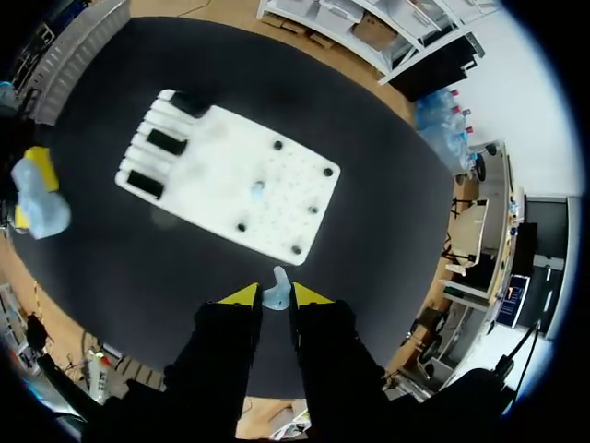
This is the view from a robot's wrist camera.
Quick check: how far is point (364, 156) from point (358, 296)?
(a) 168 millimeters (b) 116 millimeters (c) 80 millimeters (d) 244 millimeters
(d) 244 millimeters
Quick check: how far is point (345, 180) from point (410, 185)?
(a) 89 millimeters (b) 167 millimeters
(b) 167 millimeters
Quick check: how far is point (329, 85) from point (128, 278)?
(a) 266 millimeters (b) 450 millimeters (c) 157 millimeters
(b) 450 millimeters
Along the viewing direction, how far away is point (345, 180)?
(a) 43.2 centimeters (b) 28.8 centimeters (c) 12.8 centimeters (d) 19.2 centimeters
(b) 28.8 centimeters
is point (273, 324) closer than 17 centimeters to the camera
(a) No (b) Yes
(a) No
